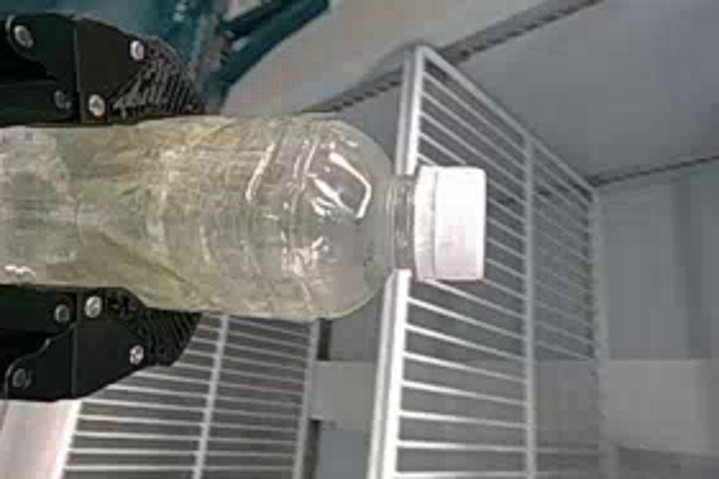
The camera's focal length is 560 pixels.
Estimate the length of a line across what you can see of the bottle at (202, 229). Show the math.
True size ~ 5.1 cm
Edge pixels: (202, 119), (202, 308)
Apparent size = 308 - 119 = 189 px
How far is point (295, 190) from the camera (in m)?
0.14
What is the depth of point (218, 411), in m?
0.75
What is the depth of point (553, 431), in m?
0.56
